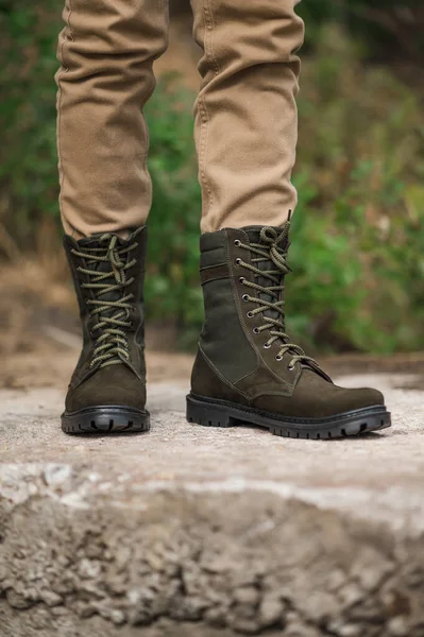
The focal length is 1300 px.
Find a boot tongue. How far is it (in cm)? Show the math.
Pixel: (265, 265)
Edges: (259, 226), (272, 317)
Apparent size = √((272 − 259)² + (317 − 226)²) = 92 px
Physical size ≈ 11.8 cm
Distance = focal length × physical size / apparent size = 1300 × 11.8 / 92 = 166.7 cm
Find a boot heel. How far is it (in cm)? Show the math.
Pixel: (207, 414)
Edges: (187, 407), (235, 424)
Apparent size = √((235 − 187)² + (424 − 407)²) = 51 px
Physical size ≈ 6.7 cm
Distance = focal length × physical size / apparent size = 1300 × 6.7 / 51 = 170.8 cm
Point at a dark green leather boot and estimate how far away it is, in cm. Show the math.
Pixel: (264, 349)
Edges: (204, 235), (310, 436)
Apparent size = √((310 − 204)² + (436 − 235)²) = 227 px
Physical size ≈ 29.3 cm
Distance = focal length × physical size / apparent size = 1300 × 29.3 / 227 = 167.8 cm
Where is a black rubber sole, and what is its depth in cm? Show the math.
Pixel: (285, 424)
Edges: (187, 413), (389, 426)
Apparent size = √((389 − 187)² + (426 − 413)²) = 202 px
Physical size ≈ 25.2 cm
Distance = focal length × physical size / apparent size = 1300 × 25.2 / 202 = 162.2 cm
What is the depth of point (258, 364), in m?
1.653
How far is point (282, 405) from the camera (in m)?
1.619
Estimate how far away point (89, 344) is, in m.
1.743
